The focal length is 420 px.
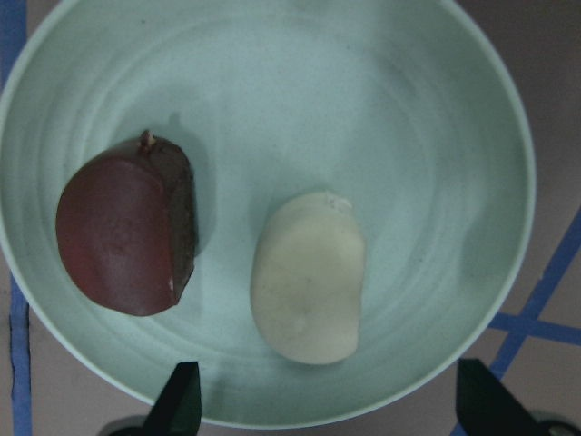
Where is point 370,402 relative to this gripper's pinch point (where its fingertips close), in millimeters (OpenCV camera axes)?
(23, 27, 33)

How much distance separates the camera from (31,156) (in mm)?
154

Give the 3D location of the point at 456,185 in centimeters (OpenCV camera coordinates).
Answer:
(6.5, -1.3, 17.0)

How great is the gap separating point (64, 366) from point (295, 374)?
12.0 centimetres

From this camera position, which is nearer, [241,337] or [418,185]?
[418,185]

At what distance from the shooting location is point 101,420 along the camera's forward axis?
0.232 metres

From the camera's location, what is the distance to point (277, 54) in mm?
153

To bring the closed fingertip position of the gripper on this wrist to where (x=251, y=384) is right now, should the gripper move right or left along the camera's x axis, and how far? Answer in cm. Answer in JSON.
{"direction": "left", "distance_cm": 3.3}

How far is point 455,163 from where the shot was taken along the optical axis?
166 mm

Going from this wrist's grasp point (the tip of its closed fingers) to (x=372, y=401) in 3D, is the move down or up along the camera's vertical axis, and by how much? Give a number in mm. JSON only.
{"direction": "down", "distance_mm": 26}

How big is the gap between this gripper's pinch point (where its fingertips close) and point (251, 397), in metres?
0.061

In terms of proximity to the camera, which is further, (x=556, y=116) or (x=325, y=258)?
(x=556, y=116)

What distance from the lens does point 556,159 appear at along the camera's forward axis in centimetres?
17.3

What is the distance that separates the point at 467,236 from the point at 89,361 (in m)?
0.170

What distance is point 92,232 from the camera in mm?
139

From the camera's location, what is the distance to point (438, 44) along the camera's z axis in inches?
5.49

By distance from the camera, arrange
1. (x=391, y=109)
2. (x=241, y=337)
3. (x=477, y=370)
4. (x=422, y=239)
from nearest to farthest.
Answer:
(x=477, y=370) → (x=391, y=109) → (x=422, y=239) → (x=241, y=337)

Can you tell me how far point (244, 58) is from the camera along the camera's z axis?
15.3 centimetres

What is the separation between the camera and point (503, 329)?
208 millimetres

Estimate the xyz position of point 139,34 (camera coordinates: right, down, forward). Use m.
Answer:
(-0.054, -0.063, 0.145)

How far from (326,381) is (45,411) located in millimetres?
156

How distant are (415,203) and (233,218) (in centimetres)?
7.7

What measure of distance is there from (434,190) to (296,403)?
0.391 feet

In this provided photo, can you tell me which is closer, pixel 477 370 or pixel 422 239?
pixel 477 370

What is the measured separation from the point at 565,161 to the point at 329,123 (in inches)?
3.93

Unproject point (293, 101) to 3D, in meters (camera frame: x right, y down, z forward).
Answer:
(0.000, -0.044, 0.160)

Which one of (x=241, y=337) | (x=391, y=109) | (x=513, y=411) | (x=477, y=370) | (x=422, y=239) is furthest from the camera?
(x=241, y=337)
